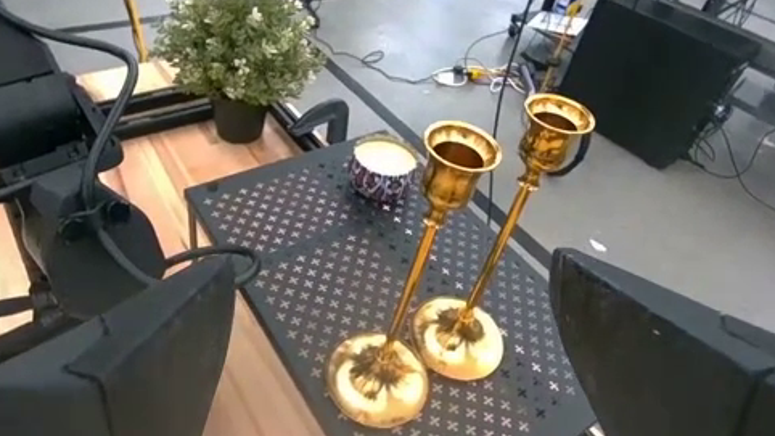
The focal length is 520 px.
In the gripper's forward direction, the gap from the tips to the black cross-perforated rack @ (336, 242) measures 11.3 inches.
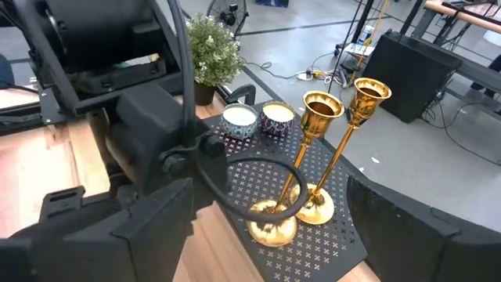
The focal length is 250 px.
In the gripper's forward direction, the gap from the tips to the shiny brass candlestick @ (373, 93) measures 5.4 inches.
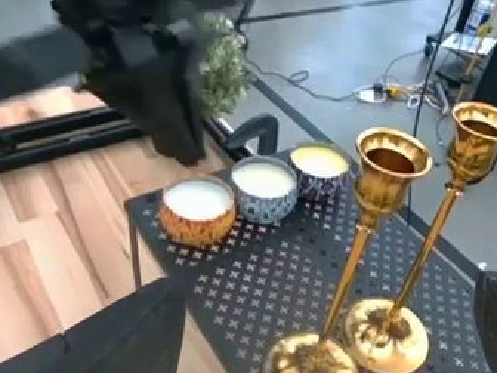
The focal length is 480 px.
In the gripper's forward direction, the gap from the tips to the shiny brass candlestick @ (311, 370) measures 6.5 inches.
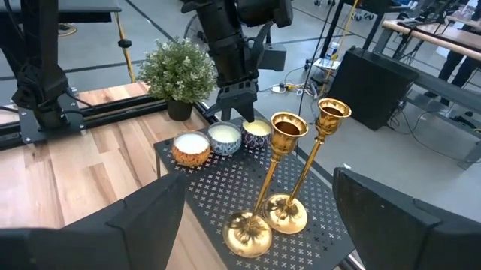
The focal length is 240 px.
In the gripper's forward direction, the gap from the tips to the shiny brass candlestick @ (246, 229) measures 6.4 inches.
